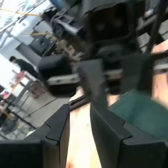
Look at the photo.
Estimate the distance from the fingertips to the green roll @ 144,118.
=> 1.7 in
